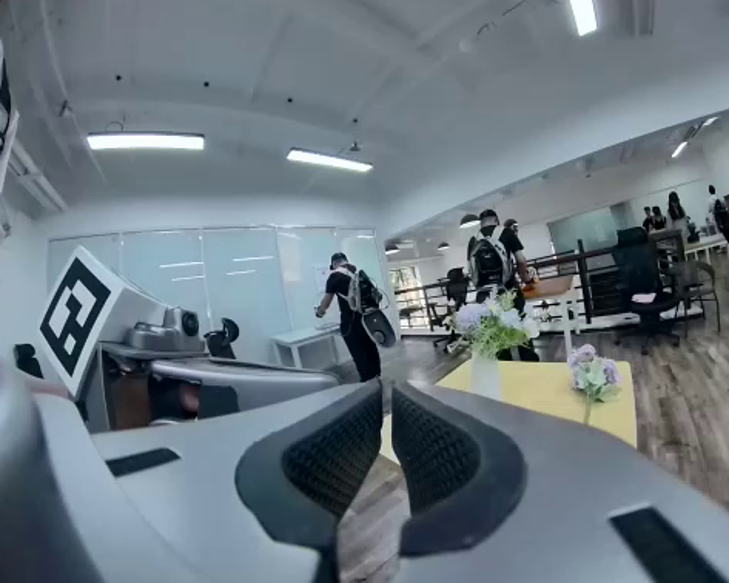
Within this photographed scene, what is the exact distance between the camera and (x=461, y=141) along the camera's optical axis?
11.067 ft

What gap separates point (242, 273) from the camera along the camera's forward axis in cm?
340.2

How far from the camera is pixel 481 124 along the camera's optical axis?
300.1 centimetres

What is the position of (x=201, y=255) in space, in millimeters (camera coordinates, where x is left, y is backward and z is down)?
(2412, -3086, -482)

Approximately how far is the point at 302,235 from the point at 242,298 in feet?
4.91

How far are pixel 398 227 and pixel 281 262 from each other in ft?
8.27

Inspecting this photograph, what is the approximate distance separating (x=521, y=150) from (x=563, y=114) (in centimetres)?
81.6

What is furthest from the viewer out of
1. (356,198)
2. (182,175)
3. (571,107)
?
(356,198)

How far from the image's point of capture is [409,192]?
4490 mm

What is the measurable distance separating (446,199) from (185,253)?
4303 millimetres

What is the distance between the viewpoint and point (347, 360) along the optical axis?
418.6cm

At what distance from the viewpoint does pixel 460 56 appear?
203.9 centimetres

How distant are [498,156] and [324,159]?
266.6 cm

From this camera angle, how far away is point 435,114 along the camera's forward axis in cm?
321.2

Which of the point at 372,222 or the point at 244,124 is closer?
the point at 244,124

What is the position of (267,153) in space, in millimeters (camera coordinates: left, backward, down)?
(1698, -3454, -2294)

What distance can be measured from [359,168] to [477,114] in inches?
89.64

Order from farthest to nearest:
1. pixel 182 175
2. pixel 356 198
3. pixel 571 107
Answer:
pixel 356 198 > pixel 182 175 > pixel 571 107

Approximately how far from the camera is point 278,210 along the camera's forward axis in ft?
12.61

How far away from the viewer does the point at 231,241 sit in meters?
3.37

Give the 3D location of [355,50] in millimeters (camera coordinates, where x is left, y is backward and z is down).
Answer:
(183, -1963, -2853)

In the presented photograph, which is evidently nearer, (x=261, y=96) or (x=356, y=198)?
(x=261, y=96)

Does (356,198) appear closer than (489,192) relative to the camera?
No
